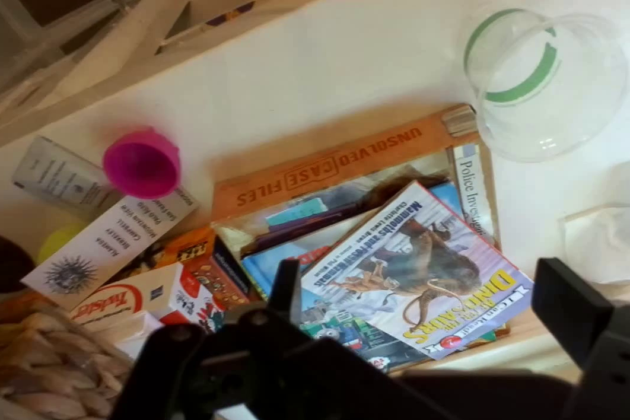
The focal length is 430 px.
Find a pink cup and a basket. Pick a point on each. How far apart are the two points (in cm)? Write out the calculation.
Pink cup: at (142, 164), depth ≈ 38.4 cm
Basket: at (45, 371), depth ≈ 30.1 cm
Difference across the image ≈ 15.6 cm
Depth difference = 38.4 − 30.1 = 8.3 cm
Total distance = √(difference across the image² + depth difference²) = √(15.6² + 8.3²) = 17.7 cm
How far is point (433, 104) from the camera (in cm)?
38.3
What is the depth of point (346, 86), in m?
0.364
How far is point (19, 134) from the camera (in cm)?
37.0
